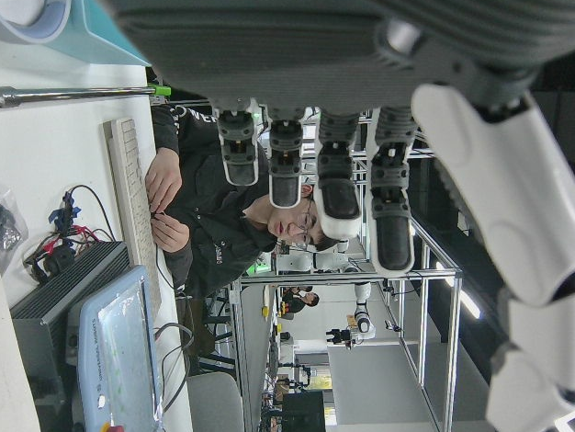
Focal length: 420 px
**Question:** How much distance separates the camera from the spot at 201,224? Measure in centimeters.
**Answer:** 127.1 cm

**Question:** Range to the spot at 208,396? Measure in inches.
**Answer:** 51.8 in

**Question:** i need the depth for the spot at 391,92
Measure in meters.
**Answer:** 0.091 m

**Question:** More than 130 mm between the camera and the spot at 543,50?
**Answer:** no

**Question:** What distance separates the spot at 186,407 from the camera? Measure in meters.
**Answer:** 1.232 m

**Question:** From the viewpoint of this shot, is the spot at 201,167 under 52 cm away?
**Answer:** no

